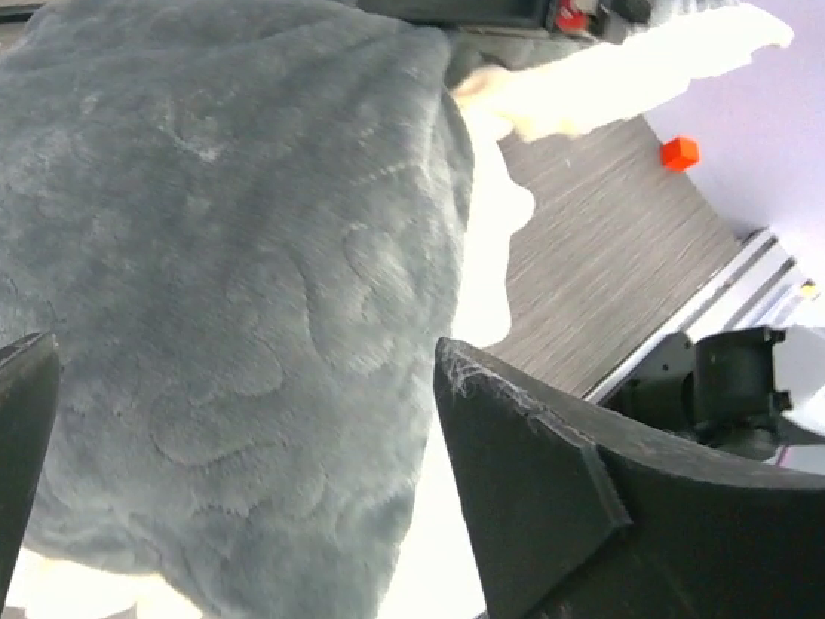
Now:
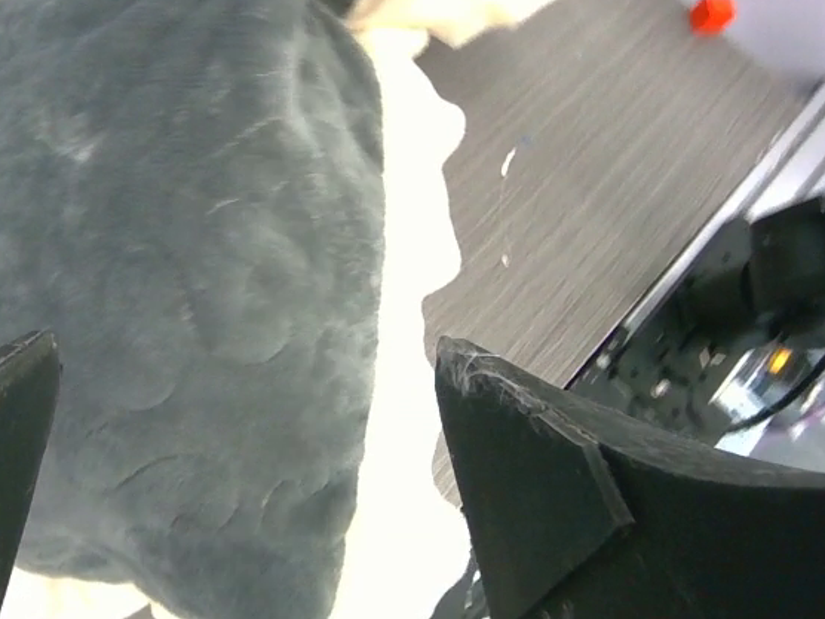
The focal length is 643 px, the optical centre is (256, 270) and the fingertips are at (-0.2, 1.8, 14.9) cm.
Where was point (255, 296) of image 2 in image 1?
[369, 314]
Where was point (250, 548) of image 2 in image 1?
[322, 542]
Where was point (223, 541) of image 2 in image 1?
[298, 531]
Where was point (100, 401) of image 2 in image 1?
[210, 380]
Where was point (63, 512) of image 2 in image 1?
[134, 482]
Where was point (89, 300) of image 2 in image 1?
[209, 286]
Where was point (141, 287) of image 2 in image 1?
[267, 284]
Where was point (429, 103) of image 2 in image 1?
[506, 182]
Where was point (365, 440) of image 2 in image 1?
[428, 462]
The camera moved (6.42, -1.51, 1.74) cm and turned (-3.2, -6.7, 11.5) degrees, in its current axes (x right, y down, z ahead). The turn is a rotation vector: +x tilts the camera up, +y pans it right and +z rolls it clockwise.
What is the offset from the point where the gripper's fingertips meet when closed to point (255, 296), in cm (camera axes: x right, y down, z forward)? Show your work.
In image 1: (369, 314)
Lens distortion: small
Corrected for the turn = (369, 314) rotated by (3.2, 6.7, -11.5) degrees = (451, 247)
Disparity in x = 451 - 255 = 196 px
Pixels from centre = 451 - 256 = 195 px
Depth = (focal length * move right - pixels from centre * move ahead) / disparity = (643 * 6.42 - 195 * 1.74) / 196 = (4128.06 - 339.3) / 196 = 3788.76 / 196 = 19.3 cm
Right of the camera = (x - centre x) * depth / focal length = (255 - 256) * 19.3 / 643 = 0.0 cm
Down from the camera = (y - centre y) * depth / focal length = (296 - 270) * 19.3 / 643 = 0.8 cm
From the fingertips = (right, down, depth) - fingertips = (0.0, 0.8, 19.3) - (-0.2, 1.8, 14.9) = (0.2, -1.0, 4.4) cm
Between the fingers? no
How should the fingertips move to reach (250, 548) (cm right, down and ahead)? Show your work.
In image 1: (322, 542)
Lens distortion: small
Corrected for the turn = (322, 542) rotated by (3.2, 6.7, -11.5) degrees = (447, 481)
Disparity in x = 447 - 250 = 197 px
Pixels from centre = 447 - 256 = 191 px
Depth = (focal length * move right - pixels from centre * move ahead) / disparity = (643 * 6.42 - 191 * 1.74) / 197 = (4128.06 - 332.34) / 197 = 3795.72 / 197 = 19.3 cm
Right of the camera = (x - centre x) * depth / focal length = (250 - 256) * 19.3 / 643 = -0.2 cm
Down from the camera = (y - centre y) * depth / focal length = (548 - 270) * 19.3 / 643 = 8.3 cm
From the fingertips = (right, down, depth) - fingertips = (-0.2, 8.3, 19.3) - (-0.2, 1.8, 14.9) = (0.0, 6.5, 4.4) cm
Between the fingers? no
